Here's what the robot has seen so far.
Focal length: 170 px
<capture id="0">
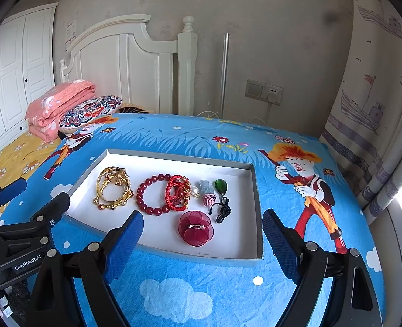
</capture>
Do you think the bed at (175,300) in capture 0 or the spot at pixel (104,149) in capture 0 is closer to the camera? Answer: the bed at (175,300) in capture 0
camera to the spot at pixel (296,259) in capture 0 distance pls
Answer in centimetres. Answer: 5.9 cm
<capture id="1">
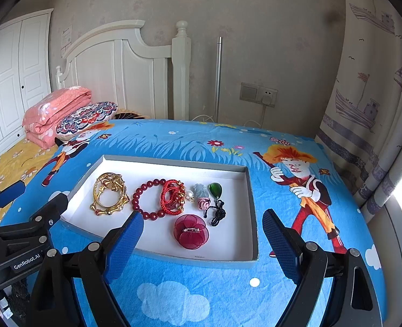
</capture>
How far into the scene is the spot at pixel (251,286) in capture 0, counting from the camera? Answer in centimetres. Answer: 15.1 cm
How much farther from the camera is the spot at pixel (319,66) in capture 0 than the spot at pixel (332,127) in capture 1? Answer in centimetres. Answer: 9.0 cm
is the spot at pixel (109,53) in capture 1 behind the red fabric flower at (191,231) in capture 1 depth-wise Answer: yep
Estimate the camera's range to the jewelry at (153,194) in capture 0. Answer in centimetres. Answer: 26.0 cm
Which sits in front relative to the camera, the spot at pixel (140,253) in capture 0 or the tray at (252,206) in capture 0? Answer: the spot at pixel (140,253) in capture 0
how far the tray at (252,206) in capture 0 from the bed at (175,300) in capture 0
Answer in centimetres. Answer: 16.9 cm
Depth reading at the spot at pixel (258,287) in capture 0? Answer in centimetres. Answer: 14.8 cm
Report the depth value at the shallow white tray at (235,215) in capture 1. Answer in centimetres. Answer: 23.9 cm
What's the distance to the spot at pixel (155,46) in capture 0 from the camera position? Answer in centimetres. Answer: 71.1 cm
